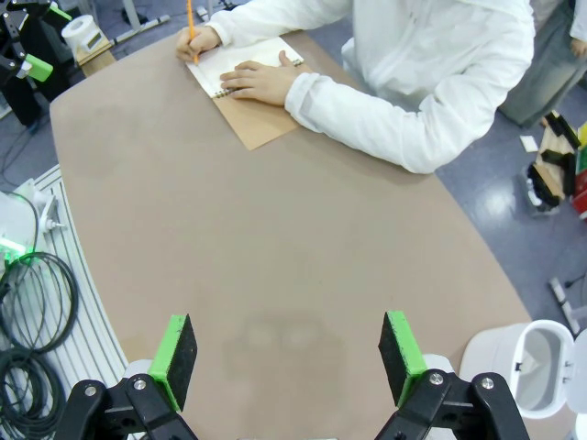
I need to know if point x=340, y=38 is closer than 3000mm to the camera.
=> yes
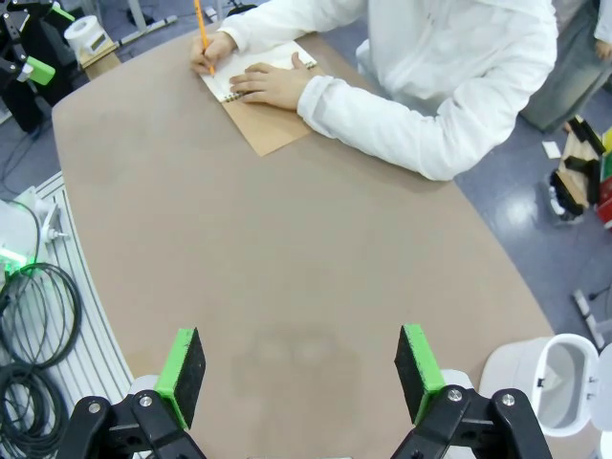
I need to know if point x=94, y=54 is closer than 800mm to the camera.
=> no
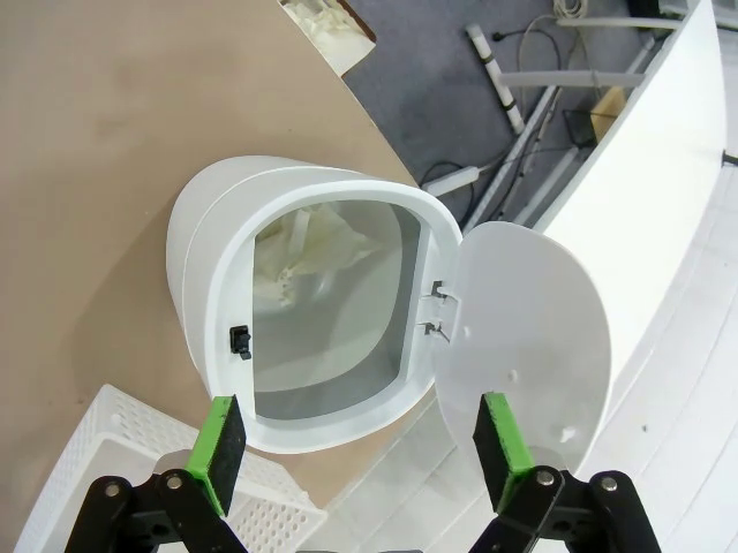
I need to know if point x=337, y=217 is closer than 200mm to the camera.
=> no
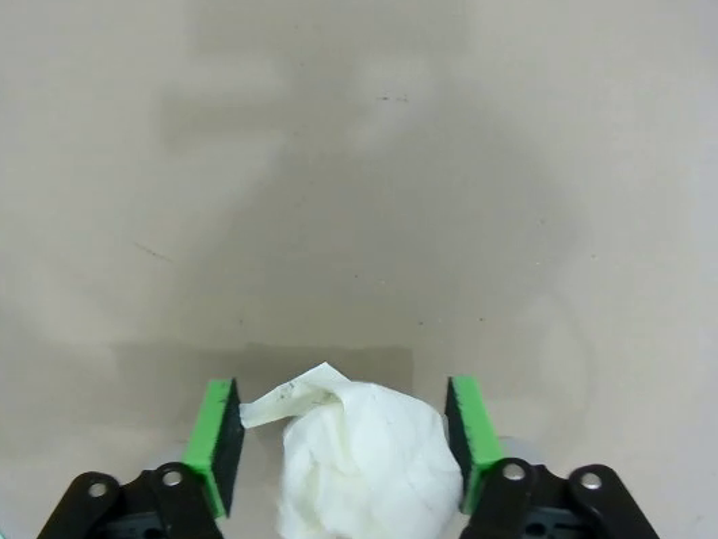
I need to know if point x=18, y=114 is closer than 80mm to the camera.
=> no
